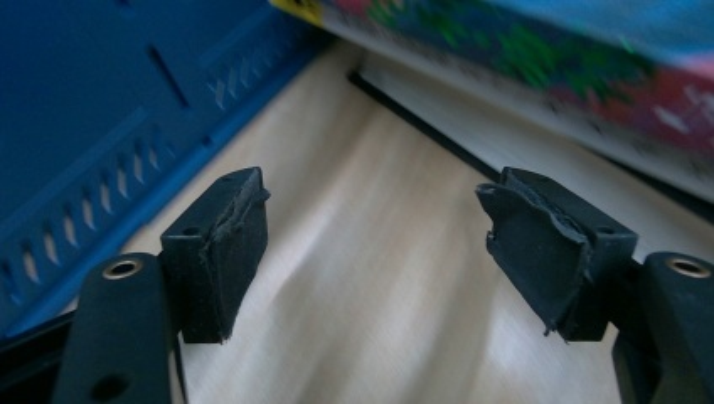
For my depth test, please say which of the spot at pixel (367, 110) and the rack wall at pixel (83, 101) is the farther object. spot at pixel (367, 110)
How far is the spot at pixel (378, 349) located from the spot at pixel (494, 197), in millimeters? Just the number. 53
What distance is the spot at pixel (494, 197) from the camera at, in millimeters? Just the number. 95
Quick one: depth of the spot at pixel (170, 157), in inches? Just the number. 4.8
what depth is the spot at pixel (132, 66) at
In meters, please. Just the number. 0.095
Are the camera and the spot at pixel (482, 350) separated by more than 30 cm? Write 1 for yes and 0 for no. 0
